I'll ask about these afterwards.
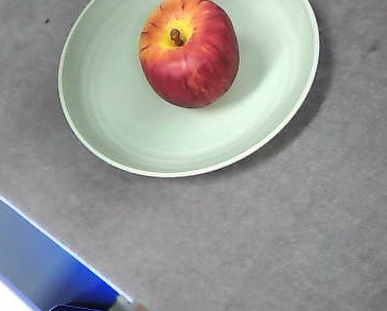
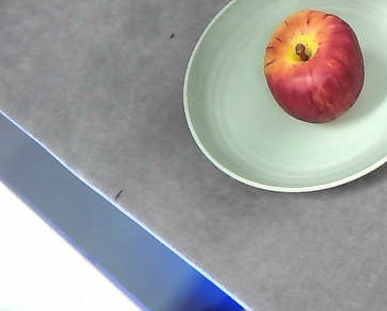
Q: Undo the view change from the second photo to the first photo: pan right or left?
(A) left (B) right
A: (A)
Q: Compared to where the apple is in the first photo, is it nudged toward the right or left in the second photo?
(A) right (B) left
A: (A)
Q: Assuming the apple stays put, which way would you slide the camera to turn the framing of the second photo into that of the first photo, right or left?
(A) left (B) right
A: (B)
